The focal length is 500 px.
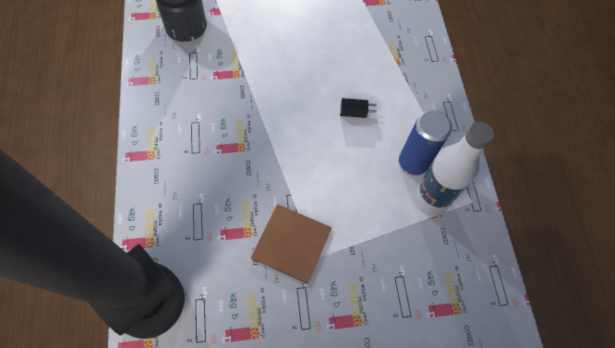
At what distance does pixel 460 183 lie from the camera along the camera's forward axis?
688mm

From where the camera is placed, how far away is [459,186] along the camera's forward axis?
2.287 ft

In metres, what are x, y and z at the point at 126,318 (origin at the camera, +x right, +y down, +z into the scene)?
(-0.221, 0.177, 0.613)

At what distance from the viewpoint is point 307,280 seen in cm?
75.5

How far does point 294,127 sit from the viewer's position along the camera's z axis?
2.852 ft

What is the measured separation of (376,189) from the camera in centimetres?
82.9

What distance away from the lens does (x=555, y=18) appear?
1.860m

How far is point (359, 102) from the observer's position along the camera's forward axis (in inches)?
34.08

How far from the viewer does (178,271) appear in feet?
2.492

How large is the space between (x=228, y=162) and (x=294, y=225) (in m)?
0.158

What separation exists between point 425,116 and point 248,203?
1.017ft

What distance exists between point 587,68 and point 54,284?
6.228 ft

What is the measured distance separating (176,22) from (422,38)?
1.530 feet

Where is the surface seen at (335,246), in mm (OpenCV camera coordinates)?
(45, 113, 787)

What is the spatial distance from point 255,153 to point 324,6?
0.355 metres

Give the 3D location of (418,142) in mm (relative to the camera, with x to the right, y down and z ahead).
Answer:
(167, -47, 745)

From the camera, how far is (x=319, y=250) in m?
0.775
